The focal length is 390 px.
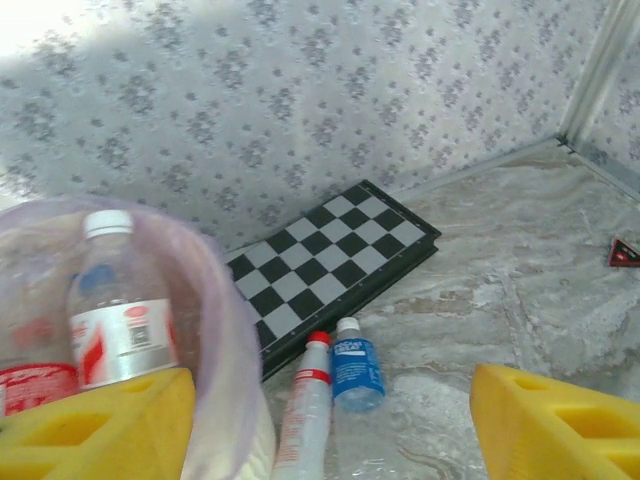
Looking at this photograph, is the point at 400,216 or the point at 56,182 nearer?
the point at 56,182

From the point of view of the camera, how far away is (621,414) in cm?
6.6

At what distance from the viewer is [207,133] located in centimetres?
53.7

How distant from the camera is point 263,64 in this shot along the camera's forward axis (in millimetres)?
503

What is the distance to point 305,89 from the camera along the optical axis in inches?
21.59

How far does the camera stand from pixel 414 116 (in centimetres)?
65.7

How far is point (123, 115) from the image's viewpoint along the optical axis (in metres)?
0.478

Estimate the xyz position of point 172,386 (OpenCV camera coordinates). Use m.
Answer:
(-0.032, 0.031, 0.083)

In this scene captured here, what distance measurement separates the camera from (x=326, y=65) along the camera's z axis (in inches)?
21.14

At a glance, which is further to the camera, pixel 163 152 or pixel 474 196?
pixel 474 196

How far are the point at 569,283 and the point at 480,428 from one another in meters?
0.594

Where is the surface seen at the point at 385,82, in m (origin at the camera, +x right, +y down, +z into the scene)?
(0.091, -0.239, 0.591)

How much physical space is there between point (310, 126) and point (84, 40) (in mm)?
298

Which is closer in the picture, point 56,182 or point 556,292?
point 56,182

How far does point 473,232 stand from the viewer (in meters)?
0.663

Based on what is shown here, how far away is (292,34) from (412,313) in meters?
0.411

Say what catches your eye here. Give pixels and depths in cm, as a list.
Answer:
- black-and-white checkerboard (330, 259): 59.9 cm
- pink liner (214, 301): 25.2 cm
- red label (38, 387): 24.6 cm

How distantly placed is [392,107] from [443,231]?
0.732 feet
